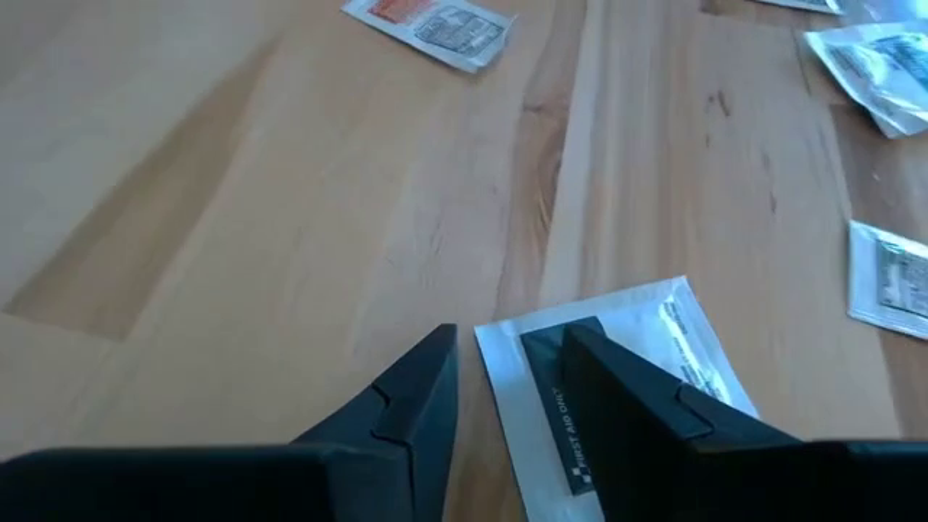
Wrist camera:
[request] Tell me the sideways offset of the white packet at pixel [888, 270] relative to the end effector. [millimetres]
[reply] 90 mm to the right
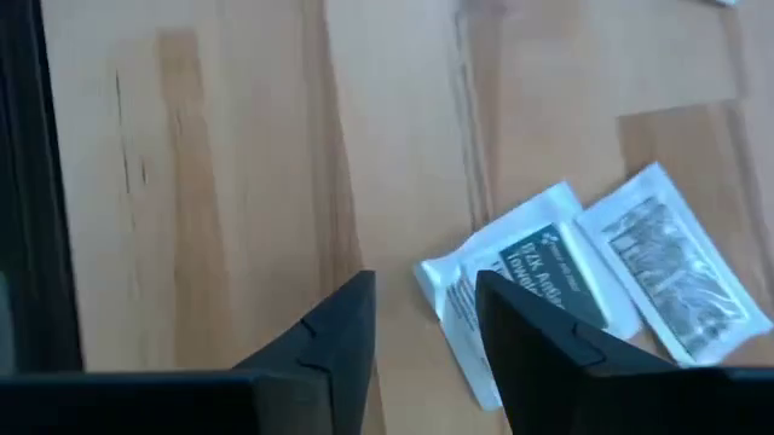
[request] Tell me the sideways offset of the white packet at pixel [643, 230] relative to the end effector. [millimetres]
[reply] 75 mm to the right
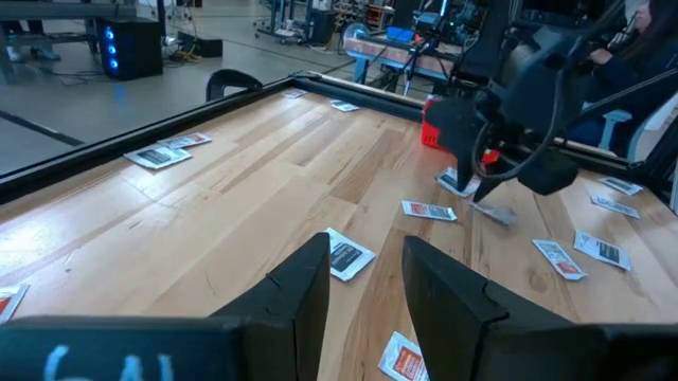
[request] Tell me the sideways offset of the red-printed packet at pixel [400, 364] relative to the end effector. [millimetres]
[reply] 31 mm to the right
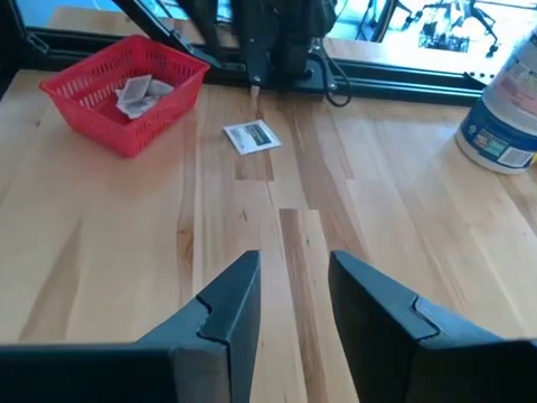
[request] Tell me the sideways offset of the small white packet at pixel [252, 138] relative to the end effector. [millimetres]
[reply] 28 mm to the left
